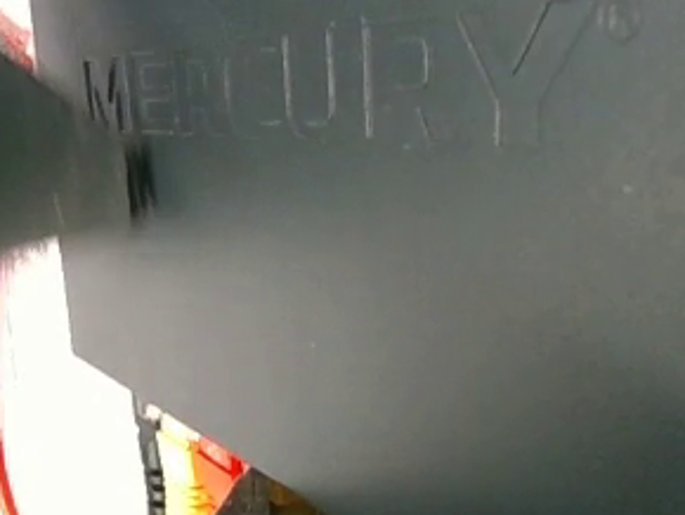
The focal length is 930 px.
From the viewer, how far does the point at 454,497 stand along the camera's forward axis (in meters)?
0.09

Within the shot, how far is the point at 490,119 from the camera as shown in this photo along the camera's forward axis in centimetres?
8.0

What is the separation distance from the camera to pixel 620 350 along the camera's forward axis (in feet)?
0.24

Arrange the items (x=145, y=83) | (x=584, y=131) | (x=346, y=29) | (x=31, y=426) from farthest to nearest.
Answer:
1. (x=31, y=426)
2. (x=145, y=83)
3. (x=346, y=29)
4. (x=584, y=131)

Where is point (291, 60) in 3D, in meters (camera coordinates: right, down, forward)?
(-0.006, -0.021, 0.103)

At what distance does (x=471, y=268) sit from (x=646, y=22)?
27 millimetres

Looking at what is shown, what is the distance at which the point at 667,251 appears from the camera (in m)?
0.07

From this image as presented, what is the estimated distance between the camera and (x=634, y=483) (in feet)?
0.24

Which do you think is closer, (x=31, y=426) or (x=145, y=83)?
(x=145, y=83)

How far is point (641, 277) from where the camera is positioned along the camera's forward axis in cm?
7.0

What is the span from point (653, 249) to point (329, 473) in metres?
0.06

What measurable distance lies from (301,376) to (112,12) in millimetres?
63

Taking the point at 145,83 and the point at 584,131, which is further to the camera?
the point at 145,83

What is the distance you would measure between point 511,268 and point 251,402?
55 mm

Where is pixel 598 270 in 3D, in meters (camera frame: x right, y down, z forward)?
(0.020, 0.001, 0.073)

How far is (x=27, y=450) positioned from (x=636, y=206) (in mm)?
305

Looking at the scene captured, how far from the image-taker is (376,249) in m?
0.10

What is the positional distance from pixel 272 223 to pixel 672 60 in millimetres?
57

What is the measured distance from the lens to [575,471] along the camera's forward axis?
3.08 inches

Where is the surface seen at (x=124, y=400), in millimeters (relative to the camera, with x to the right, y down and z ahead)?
(-57, 38, 239)

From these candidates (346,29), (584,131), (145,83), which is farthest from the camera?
(145,83)

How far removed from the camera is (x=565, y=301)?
0.08m
